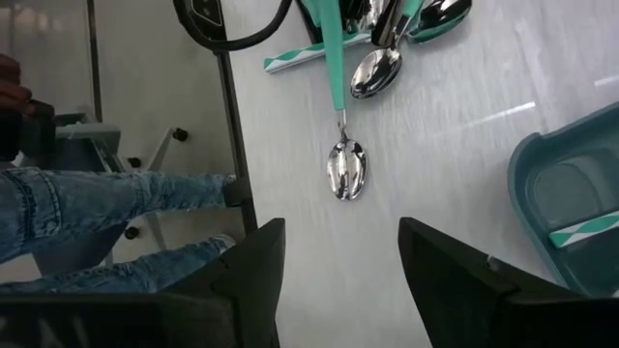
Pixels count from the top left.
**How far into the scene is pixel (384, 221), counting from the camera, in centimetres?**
28.4 centimetres

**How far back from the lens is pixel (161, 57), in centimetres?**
170.1 centimetres

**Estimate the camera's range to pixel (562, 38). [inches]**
9.2 inches

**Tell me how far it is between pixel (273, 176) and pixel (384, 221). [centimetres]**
12.8 centimetres

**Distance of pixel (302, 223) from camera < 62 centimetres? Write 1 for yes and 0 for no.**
1

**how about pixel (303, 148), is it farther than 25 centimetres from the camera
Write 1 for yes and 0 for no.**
1

